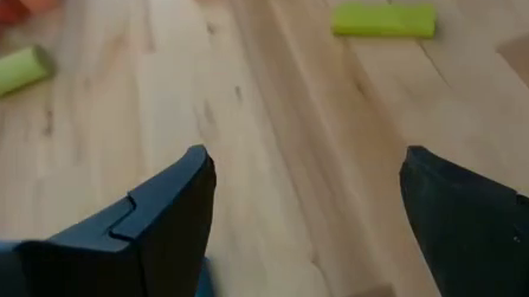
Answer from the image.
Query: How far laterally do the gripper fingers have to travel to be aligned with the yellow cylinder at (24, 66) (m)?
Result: 0.228 m left
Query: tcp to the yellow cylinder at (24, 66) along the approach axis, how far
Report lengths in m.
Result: 0.226 m
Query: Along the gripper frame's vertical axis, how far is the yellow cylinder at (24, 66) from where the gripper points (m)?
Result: 0.031 m down
